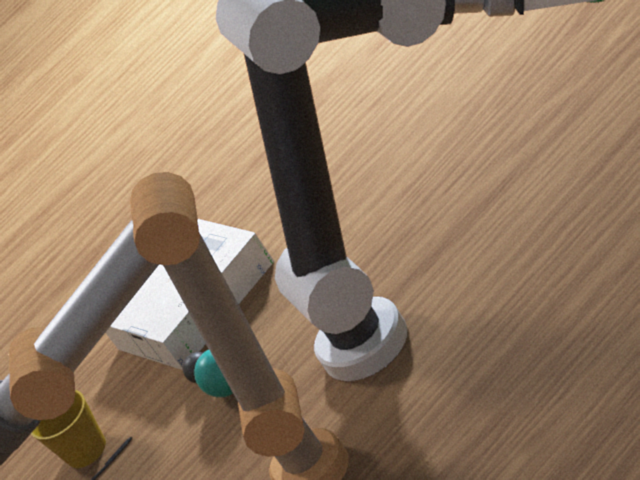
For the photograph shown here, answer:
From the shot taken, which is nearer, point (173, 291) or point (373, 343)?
point (373, 343)

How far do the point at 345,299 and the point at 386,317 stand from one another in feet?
0.312

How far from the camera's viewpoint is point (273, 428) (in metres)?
2.773

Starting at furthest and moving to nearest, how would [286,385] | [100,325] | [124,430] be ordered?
[124,430], [286,385], [100,325]

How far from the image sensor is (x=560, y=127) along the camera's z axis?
314.5cm

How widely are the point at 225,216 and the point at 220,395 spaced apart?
1.342ft

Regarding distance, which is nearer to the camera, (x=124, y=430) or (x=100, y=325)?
(x=100, y=325)

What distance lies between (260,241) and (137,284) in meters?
0.612

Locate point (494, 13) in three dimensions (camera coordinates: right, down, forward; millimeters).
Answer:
(218, -283, 2886)

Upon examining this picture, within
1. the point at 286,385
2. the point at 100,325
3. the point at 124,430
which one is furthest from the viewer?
the point at 124,430

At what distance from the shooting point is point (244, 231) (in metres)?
3.221

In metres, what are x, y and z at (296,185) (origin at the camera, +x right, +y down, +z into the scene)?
(-0.029, -0.067, 2.823)

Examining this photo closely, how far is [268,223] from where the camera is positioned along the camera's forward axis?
10.870ft

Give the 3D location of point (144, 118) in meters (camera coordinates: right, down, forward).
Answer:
(-0.280, -0.194, 3.685)

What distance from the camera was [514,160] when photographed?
3141mm

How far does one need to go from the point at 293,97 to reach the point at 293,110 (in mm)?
17

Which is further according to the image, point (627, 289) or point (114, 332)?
point (114, 332)

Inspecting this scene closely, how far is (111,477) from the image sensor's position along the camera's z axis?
10.065ft

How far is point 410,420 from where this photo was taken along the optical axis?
9.396ft

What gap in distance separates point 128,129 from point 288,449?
102.3 cm

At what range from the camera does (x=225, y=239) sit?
10.594 feet

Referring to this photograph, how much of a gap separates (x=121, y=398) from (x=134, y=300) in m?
0.142

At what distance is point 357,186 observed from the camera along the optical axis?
3273mm
